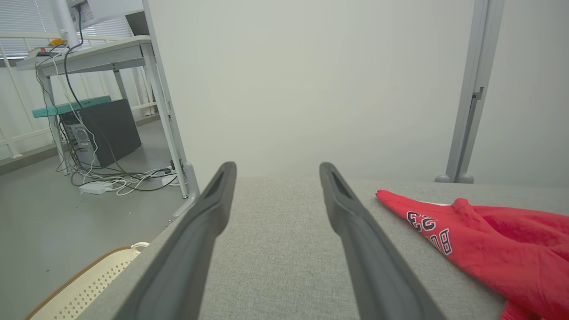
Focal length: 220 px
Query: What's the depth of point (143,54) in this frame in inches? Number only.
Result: 36.3
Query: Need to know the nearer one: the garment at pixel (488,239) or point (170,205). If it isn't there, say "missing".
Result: garment at pixel (488,239)
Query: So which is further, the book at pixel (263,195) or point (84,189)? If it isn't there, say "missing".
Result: missing
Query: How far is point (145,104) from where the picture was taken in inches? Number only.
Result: 119.8
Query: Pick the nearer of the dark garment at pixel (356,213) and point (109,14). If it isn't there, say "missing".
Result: missing
